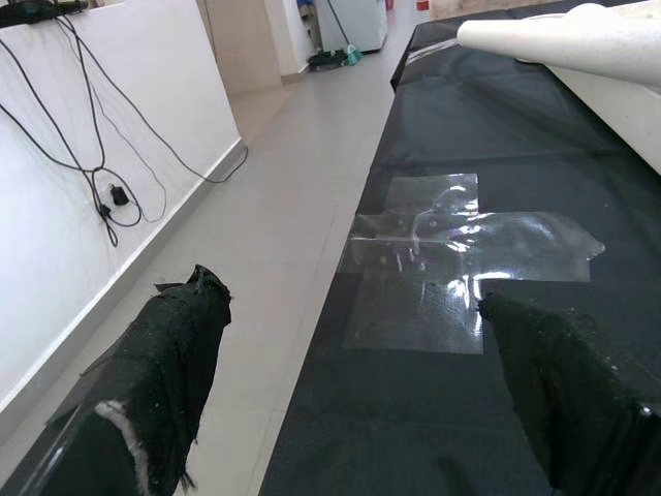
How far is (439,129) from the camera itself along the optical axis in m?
0.379

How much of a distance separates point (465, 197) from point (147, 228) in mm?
1516

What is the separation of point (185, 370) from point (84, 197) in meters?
1.448

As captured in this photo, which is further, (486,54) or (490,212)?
(486,54)

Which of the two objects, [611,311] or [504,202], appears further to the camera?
[504,202]

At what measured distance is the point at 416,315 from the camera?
210 millimetres

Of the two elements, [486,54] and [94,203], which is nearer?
[486,54]

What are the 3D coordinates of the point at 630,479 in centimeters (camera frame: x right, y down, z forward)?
(4.3, 3.3, 6.1)

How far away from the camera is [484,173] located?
309 millimetres

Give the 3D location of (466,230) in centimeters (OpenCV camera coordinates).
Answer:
(8.1, -1.2, 25.7)

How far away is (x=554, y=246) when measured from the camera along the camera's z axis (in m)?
0.234

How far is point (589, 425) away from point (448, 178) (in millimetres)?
263

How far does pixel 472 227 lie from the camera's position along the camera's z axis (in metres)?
0.258

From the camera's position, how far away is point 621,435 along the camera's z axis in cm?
6.0

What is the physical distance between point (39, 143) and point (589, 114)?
1327 millimetres

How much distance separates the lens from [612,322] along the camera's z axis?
190 mm

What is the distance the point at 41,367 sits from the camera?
3.802 feet

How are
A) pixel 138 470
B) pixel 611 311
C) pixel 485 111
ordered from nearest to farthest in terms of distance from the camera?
pixel 138 470
pixel 611 311
pixel 485 111

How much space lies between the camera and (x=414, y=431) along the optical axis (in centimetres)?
16.5

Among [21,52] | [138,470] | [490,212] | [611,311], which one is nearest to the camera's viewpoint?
[138,470]

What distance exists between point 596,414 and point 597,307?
15.8cm

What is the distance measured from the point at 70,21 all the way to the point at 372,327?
4.986ft

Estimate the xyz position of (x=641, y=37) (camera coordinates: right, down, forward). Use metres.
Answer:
(0.182, -0.126, 0.247)
